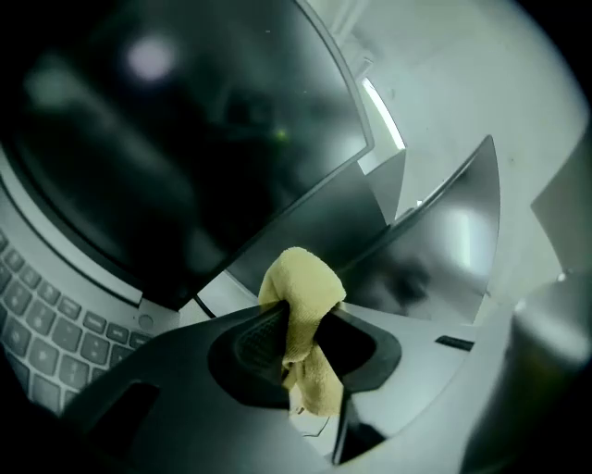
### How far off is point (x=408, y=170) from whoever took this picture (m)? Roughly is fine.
around 2.51 metres

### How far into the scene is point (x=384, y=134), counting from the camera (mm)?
around 2224 millimetres

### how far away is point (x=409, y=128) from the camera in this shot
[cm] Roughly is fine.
around 189 centimetres

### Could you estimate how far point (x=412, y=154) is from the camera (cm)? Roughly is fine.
around 226 centimetres

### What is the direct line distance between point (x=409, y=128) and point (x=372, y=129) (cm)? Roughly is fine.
around 77 centimetres

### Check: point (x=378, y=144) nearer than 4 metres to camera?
yes

